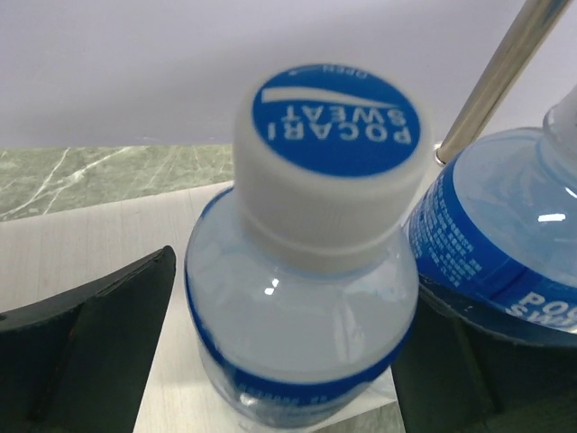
Relative to my fingertips, how far to the side is the Pocari Sweat bottle seen at <306, 253>? Roughly is fine.
Right by 1 centimeter.
